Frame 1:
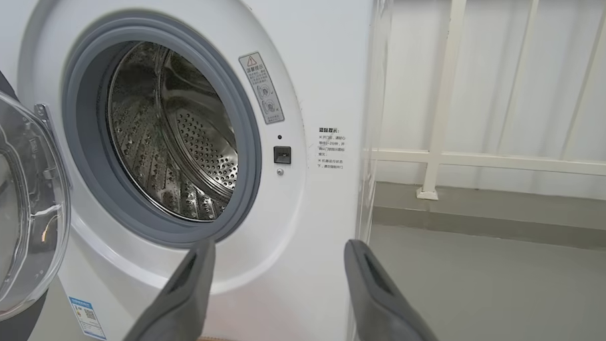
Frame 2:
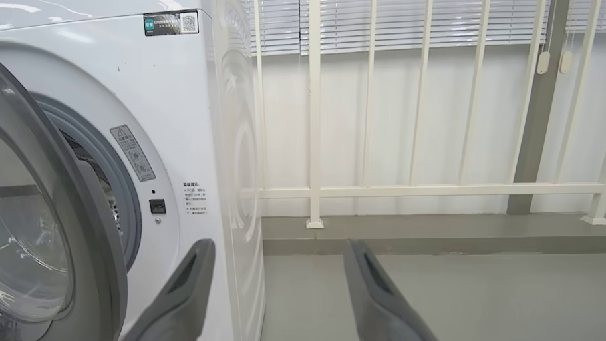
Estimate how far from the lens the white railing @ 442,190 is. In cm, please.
123.1
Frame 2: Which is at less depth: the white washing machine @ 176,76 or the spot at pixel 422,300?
white washing machine @ 176,76
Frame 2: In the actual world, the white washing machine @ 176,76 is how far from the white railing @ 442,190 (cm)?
108.5
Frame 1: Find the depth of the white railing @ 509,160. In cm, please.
103.3
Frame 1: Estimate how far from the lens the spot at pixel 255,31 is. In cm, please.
34.1
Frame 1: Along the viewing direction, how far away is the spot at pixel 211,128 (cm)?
70.0
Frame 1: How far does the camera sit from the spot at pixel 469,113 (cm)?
109.1
